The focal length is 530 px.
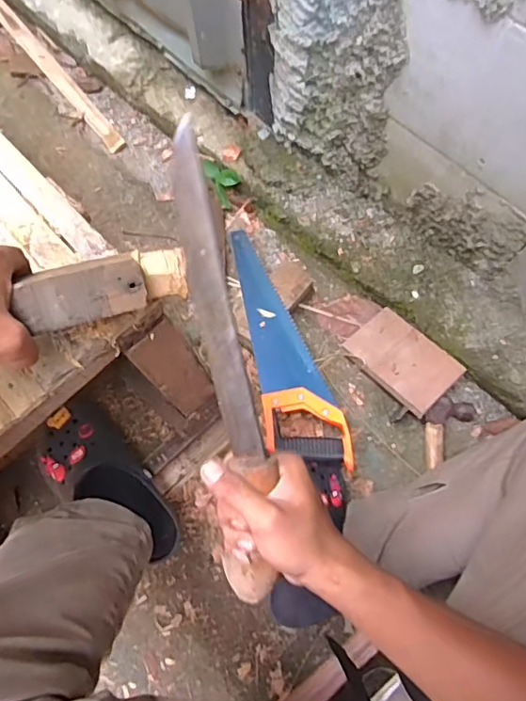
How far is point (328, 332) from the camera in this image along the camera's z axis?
899 millimetres

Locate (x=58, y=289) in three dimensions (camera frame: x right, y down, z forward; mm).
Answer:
(-141, -42, 370)

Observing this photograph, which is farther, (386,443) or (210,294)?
(386,443)

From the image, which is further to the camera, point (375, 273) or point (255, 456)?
point (375, 273)

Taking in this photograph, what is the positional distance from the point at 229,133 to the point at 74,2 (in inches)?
16.49

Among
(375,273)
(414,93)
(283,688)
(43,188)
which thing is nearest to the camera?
(43,188)

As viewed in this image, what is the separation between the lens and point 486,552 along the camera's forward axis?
56.6 cm

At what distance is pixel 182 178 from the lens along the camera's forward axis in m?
0.36

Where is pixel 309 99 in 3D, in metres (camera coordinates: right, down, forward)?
(0.066, -0.357, 0.765)

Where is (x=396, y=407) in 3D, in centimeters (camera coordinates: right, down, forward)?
(21.2, 9.1, 84.2)

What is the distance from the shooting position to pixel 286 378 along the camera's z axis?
32.50 inches

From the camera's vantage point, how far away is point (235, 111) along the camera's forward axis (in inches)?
36.57

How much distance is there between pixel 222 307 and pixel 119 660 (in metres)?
0.64

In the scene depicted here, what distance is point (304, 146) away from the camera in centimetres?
85.9

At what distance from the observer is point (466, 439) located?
0.84 m

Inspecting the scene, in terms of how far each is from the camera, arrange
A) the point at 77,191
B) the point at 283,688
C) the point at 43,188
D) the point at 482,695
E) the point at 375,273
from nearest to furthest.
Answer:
the point at 482,695 → the point at 43,188 → the point at 283,688 → the point at 375,273 → the point at 77,191

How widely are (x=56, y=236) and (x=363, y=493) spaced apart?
57.6cm

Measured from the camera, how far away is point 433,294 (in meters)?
0.84

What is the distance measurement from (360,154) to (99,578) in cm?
65.7

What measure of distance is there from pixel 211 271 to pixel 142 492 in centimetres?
40.4

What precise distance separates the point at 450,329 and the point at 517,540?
37.7 centimetres

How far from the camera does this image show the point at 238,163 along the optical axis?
92.9 centimetres

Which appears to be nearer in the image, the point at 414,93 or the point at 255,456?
the point at 255,456
